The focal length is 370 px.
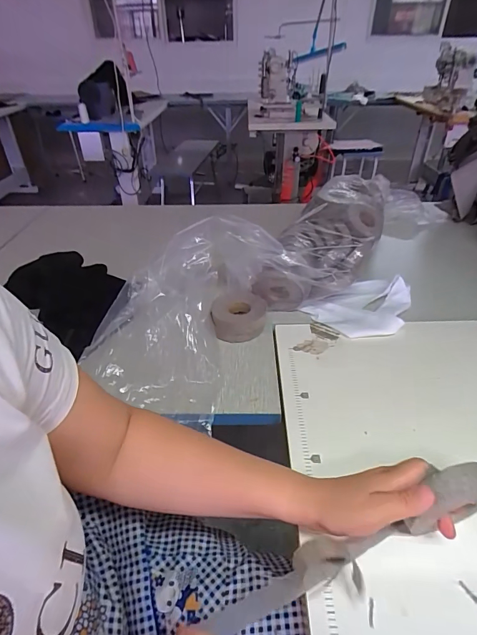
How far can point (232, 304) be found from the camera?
2.117 ft

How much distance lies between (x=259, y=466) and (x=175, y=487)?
8.5 centimetres

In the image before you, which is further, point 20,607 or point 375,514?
point 375,514

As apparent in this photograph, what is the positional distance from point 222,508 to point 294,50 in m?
2.714

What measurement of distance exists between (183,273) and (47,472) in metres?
0.394

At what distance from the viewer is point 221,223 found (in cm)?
58.4

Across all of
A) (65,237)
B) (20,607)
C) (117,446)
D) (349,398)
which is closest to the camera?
(20,607)

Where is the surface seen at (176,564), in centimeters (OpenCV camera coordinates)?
(-7.1, 28.5, 42.5)

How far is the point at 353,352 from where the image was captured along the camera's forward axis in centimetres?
58.8

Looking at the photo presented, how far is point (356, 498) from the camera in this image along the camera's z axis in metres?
0.323

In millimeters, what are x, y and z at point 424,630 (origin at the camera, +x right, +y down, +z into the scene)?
(157, 265, 313)

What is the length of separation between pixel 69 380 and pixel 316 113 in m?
2.514

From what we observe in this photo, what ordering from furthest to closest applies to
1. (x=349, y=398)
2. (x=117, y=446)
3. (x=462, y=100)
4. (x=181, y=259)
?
(x=462, y=100), (x=181, y=259), (x=349, y=398), (x=117, y=446)

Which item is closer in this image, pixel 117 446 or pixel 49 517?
pixel 49 517

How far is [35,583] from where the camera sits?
0.769 ft

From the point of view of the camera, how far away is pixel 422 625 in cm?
31.5

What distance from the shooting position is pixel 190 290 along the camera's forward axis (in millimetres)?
583

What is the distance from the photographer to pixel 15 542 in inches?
8.88

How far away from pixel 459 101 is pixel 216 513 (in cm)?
269.3

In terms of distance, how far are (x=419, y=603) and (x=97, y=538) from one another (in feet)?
1.107

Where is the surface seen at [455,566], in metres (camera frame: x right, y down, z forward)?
(0.204, 0.235, 0.348)

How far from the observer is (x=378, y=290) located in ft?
2.373

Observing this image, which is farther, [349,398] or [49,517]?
[349,398]
